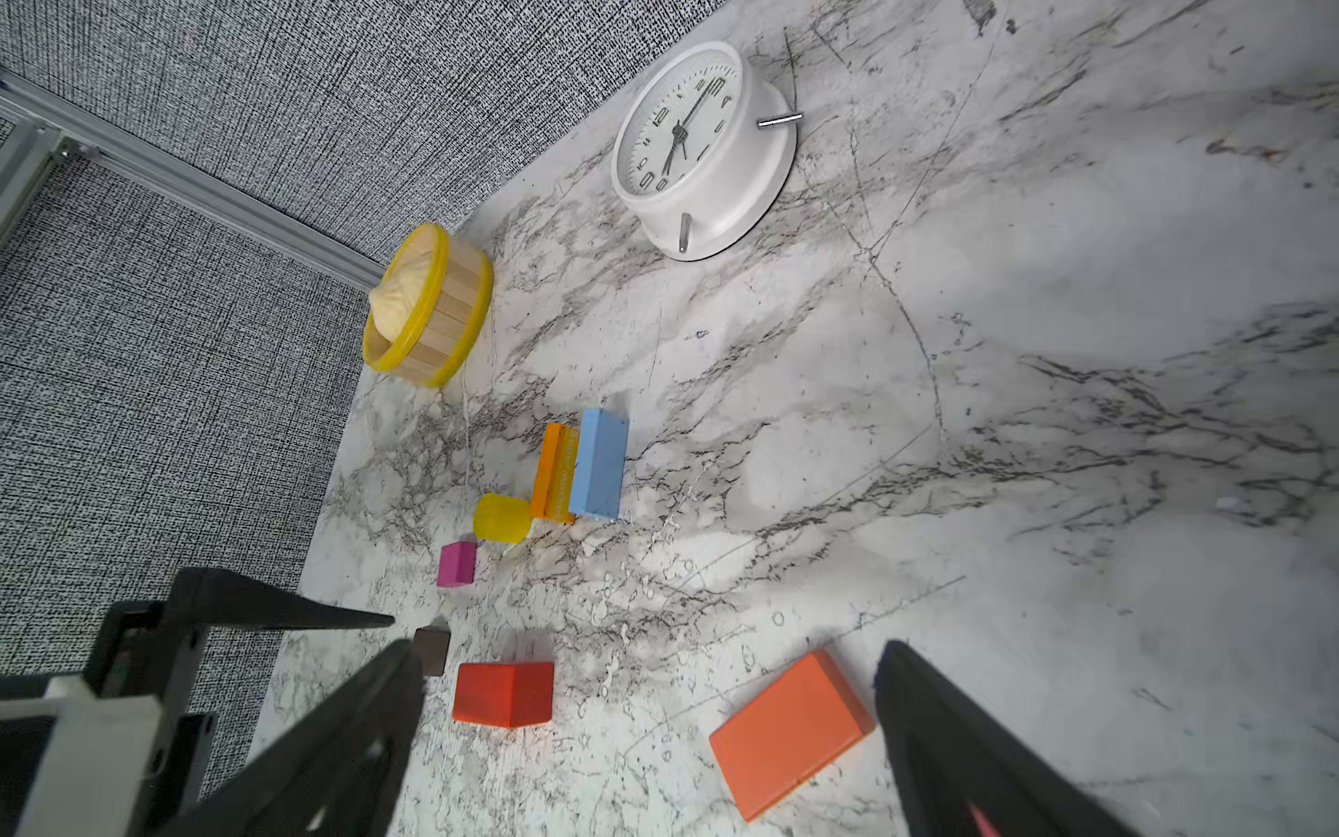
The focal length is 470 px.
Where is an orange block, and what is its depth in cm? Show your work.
Position in the image: (806, 719)
Opposite edges: (725, 779), (849, 686)
Span in the image = √((849 - 725)² + (779 - 686)²) = 155 px
Real span ≈ 6.2 cm
Distance = focal length × real span / span in the image = 470 × 6.2 / 155 = 18.8 cm
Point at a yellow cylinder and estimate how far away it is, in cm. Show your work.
Position in the image: (504, 513)
Opposite edges: (475, 514), (530, 523)
Span in the image = √((530 - 475)² + (523 - 514)²) = 56 px
Real span ≈ 3.9 cm
Distance = focal length × real span / span in the image = 470 × 3.9 / 56 = 32.7 cm
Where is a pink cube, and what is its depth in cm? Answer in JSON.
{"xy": [457, 556], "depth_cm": 36.7}
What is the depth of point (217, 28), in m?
0.49
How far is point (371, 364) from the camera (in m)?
0.50
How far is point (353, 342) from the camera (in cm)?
80.6
